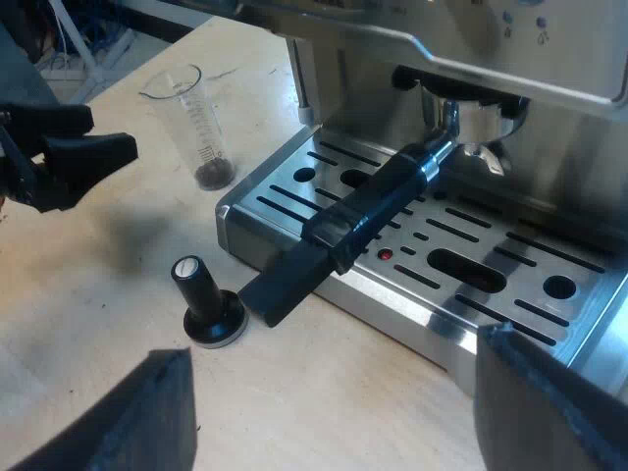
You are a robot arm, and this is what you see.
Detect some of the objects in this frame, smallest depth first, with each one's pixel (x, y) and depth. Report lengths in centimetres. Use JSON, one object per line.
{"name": "silver espresso machine", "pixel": [519, 108], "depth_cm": 30.7}
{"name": "black portafilter", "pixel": [457, 115], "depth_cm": 32.4}
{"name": "black coffee tamper", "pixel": [214, 318], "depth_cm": 46.2}
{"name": "clear measuring beaker", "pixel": [178, 95], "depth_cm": 51.4}

